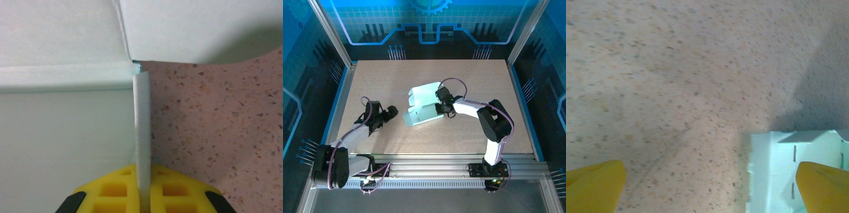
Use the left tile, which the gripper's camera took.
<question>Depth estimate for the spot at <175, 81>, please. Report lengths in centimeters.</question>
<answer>10.9</answer>
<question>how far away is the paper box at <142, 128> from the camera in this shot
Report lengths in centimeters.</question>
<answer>6.5</answer>
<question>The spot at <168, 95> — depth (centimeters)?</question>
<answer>10.9</answer>
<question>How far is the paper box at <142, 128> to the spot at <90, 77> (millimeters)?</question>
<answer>52</answer>
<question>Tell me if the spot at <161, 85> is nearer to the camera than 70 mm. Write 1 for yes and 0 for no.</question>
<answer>0</answer>
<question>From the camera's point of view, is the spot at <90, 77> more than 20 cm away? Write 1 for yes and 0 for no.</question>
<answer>0</answer>
